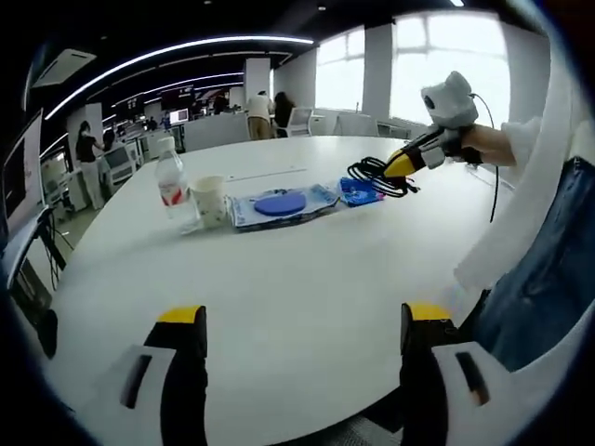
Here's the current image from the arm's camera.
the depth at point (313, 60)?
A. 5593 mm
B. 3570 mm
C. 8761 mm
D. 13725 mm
B
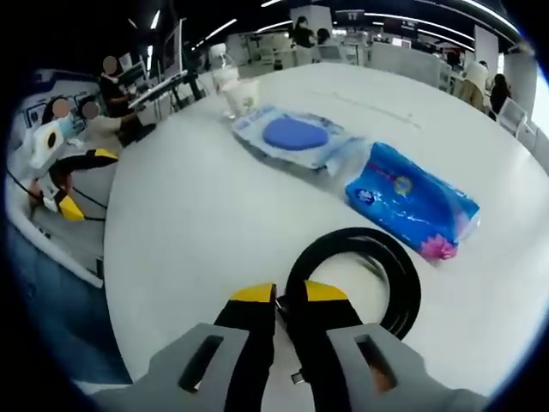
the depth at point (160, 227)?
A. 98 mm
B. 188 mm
B
